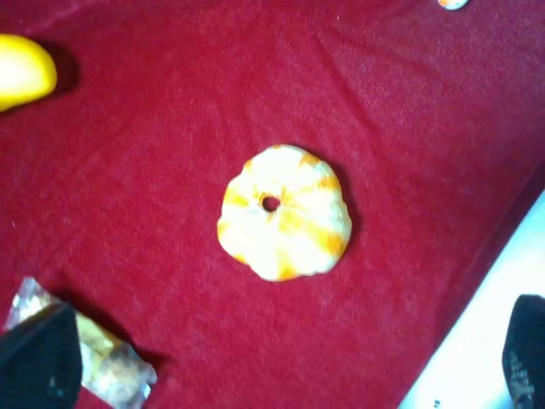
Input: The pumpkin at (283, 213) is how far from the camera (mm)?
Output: 407 millimetres or so.
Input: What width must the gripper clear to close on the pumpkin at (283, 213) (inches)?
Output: It's about 4.4 inches across.
